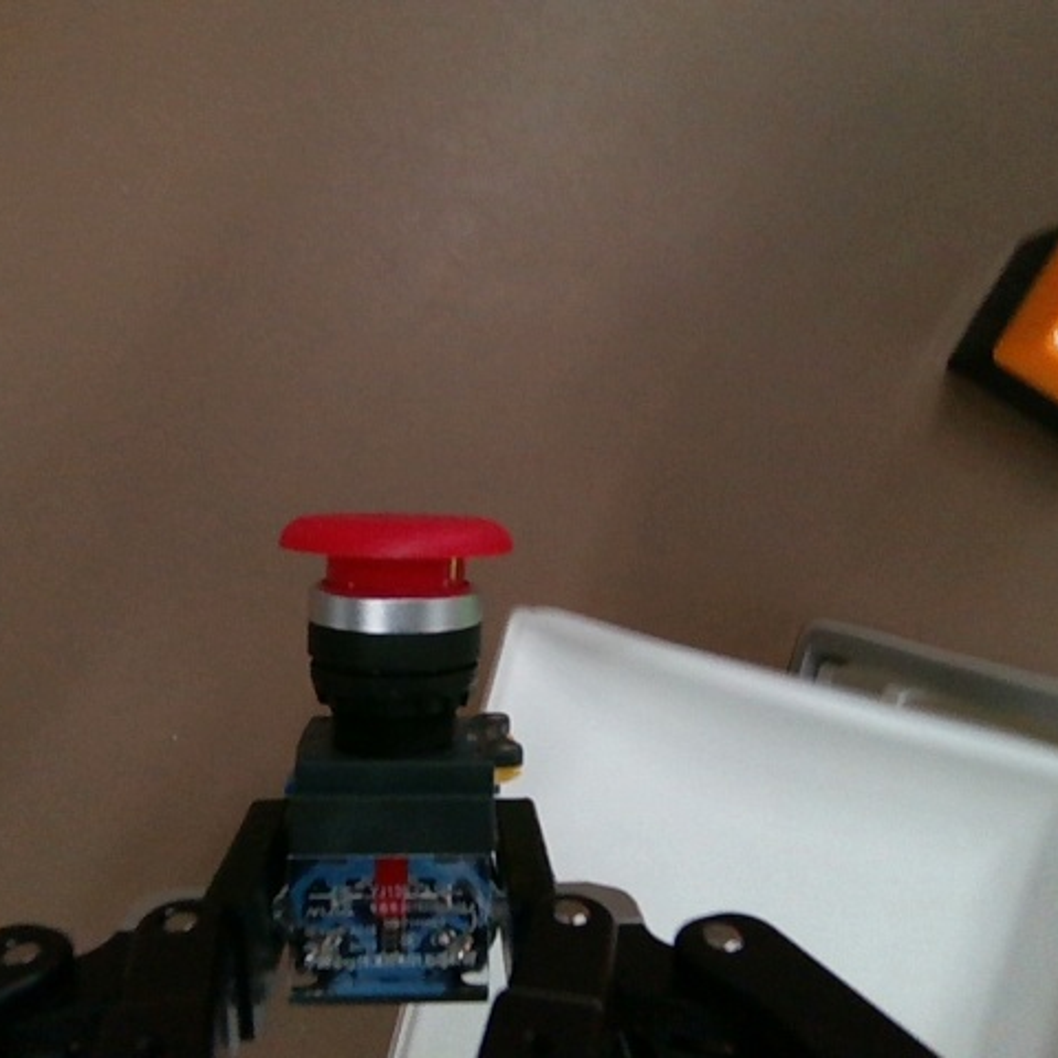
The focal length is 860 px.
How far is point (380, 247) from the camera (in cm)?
38.5
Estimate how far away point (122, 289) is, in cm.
38.1
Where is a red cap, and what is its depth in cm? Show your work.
Position in the image: (382, 556)
Edge pixels: (395, 514), (395, 596)
Apparent size = 596 - 514 = 82 px
Real size ~ 1.3 cm
Distance from the camera = focal length * real size / apparent size = 860 * 1.3 / 82 = 13.6 cm
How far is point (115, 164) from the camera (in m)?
0.38
